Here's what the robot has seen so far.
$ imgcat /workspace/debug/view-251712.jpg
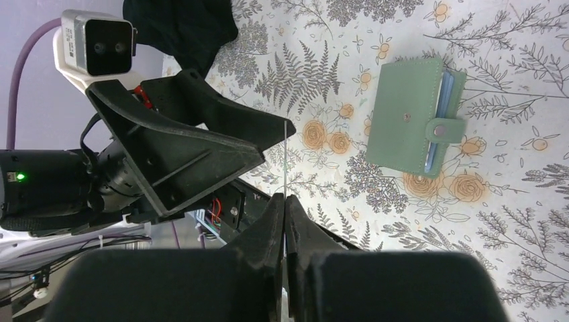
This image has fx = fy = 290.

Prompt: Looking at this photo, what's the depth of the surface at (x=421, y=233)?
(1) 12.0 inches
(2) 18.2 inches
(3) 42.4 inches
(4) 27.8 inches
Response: (1)

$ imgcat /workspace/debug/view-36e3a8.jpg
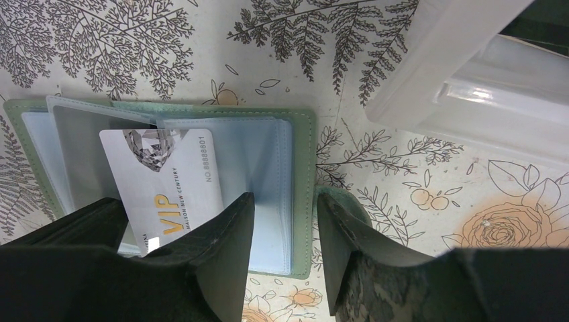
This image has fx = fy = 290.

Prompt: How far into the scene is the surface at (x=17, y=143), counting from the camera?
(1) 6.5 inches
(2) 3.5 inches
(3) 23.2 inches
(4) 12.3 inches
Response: (1)

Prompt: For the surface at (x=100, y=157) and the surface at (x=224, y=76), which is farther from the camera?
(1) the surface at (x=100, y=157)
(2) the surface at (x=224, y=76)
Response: (1)

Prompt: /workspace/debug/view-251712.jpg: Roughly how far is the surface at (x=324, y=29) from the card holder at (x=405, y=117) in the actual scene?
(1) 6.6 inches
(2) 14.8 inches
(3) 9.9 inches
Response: (1)

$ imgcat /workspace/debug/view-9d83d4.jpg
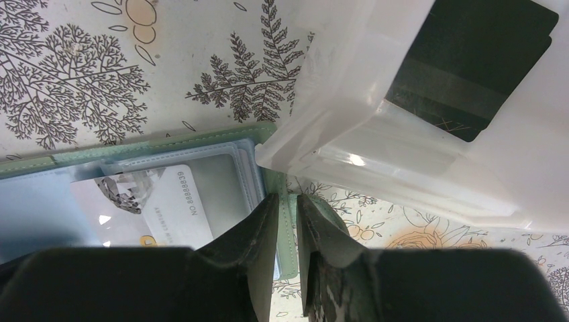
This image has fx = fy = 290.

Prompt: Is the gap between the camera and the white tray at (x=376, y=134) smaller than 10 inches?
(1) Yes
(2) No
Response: (1)

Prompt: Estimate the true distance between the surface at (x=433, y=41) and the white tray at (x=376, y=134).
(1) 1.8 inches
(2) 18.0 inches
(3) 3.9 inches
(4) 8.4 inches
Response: (1)

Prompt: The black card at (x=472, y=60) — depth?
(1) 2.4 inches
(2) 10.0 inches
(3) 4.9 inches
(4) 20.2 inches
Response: (3)

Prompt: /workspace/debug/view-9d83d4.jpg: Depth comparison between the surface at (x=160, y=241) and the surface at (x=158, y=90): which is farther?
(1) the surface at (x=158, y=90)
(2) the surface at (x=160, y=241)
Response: (2)

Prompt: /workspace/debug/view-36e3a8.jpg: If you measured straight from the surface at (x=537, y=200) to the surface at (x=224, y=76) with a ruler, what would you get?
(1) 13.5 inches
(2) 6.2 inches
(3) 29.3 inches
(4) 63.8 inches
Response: (2)

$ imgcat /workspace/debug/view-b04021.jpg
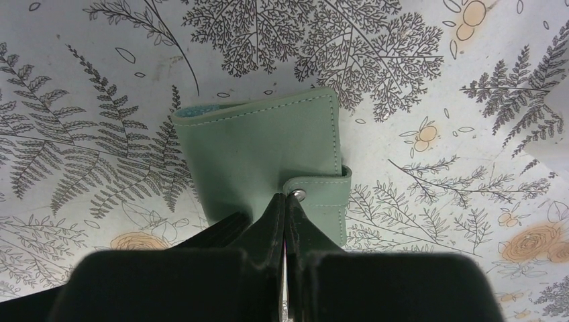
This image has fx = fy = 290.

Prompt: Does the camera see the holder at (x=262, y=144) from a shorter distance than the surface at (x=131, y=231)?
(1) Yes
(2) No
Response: (1)

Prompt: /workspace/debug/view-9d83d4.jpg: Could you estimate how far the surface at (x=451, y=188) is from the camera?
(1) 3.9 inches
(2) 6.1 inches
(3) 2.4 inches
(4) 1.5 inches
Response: (2)

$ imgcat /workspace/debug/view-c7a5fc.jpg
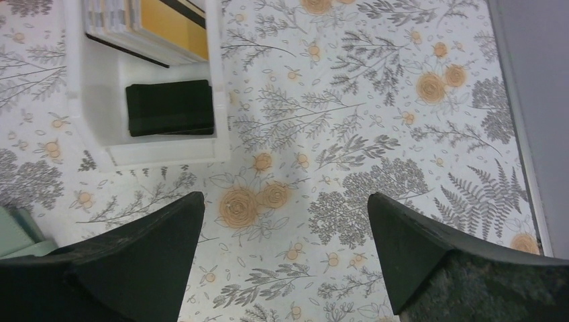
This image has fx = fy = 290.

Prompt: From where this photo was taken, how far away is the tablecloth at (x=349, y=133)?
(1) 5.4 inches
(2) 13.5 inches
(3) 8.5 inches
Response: (2)

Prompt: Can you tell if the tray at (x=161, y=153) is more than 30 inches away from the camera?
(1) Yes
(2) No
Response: (2)

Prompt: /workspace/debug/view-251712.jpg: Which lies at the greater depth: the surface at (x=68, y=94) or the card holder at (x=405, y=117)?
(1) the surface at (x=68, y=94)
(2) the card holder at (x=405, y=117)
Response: (1)

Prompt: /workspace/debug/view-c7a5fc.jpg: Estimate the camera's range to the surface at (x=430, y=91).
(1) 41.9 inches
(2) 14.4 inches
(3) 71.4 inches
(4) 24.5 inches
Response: (2)

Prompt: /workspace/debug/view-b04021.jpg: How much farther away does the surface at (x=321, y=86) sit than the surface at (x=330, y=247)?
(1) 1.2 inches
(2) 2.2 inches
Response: (2)

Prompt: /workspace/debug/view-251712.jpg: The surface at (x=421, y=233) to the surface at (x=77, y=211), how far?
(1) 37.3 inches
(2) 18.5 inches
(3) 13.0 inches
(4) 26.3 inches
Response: (3)

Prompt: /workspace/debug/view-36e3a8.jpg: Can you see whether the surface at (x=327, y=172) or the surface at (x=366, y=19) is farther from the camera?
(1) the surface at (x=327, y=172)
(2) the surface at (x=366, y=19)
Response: (1)

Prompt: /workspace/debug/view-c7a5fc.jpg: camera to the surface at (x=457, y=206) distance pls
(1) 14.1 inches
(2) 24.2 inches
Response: (1)

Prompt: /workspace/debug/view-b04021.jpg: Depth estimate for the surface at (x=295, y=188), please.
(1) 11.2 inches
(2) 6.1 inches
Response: (2)

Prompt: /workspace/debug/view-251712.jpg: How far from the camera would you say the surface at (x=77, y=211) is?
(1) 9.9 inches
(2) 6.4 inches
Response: (1)

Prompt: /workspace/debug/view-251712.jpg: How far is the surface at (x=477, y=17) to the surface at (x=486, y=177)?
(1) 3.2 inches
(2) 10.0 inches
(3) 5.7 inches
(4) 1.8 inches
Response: (3)

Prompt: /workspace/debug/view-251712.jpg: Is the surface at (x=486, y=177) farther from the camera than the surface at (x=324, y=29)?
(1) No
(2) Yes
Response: (1)

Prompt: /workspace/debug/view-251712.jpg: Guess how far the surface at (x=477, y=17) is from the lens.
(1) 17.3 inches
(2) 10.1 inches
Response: (2)

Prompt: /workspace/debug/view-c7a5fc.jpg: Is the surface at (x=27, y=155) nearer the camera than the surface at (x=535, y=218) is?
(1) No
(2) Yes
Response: (2)

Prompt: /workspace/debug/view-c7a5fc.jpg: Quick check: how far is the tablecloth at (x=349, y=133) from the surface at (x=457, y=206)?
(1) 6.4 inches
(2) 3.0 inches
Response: (1)

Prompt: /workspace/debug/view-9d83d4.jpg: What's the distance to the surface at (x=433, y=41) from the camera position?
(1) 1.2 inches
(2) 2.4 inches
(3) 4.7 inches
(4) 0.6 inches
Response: (3)

